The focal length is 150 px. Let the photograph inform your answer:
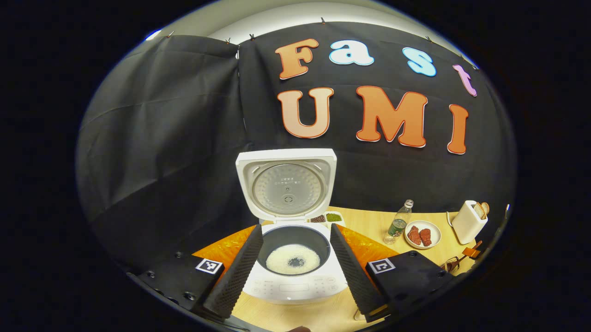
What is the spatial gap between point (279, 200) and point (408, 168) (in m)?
0.631

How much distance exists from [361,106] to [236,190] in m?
0.930

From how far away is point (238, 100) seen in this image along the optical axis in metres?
0.862

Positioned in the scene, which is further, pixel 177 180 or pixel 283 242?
pixel 177 180

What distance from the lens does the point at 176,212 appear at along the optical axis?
0.519 metres

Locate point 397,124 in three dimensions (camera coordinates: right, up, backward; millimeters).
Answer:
(472, 228, -534)

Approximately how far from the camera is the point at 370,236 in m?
0.493

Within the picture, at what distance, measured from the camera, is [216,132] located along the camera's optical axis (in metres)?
0.747

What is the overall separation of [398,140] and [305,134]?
0.490 metres

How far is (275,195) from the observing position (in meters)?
0.389

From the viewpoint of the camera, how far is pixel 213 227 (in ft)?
2.411

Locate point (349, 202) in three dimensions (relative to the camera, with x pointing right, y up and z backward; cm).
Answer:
(31.3, -22.3, -79.1)

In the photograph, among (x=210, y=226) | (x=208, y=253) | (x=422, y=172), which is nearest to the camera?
(x=208, y=253)

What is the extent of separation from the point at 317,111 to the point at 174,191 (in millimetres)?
849

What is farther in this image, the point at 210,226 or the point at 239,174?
the point at 210,226

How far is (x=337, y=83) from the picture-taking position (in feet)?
1.959

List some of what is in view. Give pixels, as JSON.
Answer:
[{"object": "white rice cooker", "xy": [295, 288]}]

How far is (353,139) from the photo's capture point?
0.669 m
